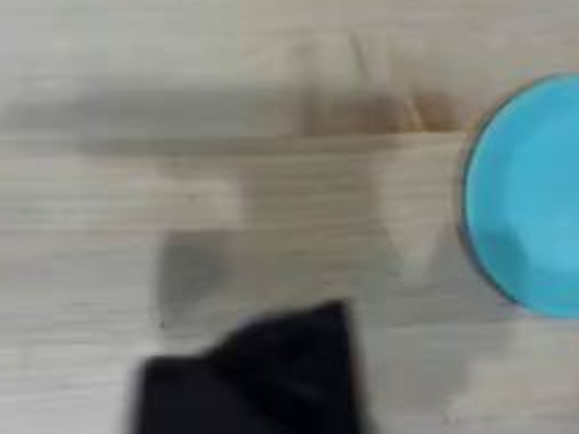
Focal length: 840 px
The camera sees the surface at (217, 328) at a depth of 15.3 inches.
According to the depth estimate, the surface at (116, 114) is 15.0 inches from the camera.
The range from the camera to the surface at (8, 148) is 14.8 inches.
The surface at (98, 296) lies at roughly 15.0 inches from the camera.
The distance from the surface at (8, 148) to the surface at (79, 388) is 4.4 inches.
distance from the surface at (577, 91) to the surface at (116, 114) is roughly 8.4 inches
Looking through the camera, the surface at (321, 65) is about 15.3 inches away.
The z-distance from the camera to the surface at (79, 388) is 15.0 inches.
